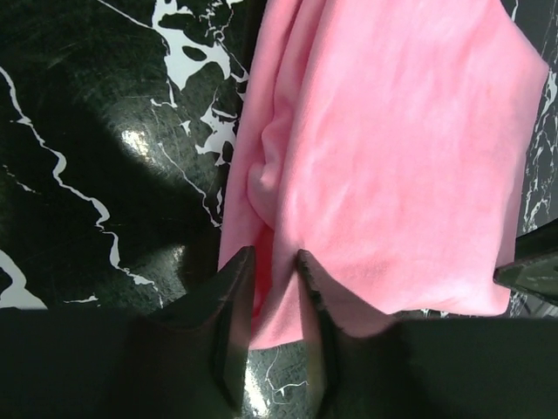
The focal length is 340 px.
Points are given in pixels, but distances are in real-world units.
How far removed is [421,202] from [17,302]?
0.669ft

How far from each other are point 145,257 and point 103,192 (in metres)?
0.033

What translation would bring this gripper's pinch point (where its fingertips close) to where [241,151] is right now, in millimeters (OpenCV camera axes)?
(-15, -47, 4)

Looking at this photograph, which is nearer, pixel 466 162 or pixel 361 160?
pixel 361 160

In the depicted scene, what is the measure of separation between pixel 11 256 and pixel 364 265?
0.511 ft

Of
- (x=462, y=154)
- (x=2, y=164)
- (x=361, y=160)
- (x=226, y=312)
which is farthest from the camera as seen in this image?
(x=462, y=154)

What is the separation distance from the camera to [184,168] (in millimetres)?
146

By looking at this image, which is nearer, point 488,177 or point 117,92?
point 117,92

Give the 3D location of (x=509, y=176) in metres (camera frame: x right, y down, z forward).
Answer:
(0.175, -0.027, 0.257)

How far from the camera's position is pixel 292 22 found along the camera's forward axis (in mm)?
144

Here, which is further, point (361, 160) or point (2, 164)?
point (361, 160)

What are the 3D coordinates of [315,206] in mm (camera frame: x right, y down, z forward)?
(16, -3, 157)

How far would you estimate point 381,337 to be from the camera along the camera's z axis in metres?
0.043

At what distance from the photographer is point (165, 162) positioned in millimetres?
141

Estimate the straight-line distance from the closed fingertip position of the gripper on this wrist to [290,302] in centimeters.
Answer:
2.4

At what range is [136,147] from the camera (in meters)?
0.133

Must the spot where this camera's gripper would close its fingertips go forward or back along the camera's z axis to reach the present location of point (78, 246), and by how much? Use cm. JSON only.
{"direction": "back", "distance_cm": 1.8}

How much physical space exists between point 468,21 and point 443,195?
0.103 metres

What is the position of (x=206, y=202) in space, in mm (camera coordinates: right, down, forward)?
(-34, -5, 156)

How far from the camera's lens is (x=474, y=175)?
232 mm

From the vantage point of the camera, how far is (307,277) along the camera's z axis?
0.383 feet

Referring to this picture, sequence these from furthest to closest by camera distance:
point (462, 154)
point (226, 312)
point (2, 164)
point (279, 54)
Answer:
point (462, 154), point (279, 54), point (2, 164), point (226, 312)

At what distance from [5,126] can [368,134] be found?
149 millimetres

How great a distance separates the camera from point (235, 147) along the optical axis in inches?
6.04

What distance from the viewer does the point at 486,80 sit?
221 millimetres

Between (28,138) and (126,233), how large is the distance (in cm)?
4.8

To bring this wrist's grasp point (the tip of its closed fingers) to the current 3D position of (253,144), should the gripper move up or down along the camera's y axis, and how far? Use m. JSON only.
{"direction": "up", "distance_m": 0.050}
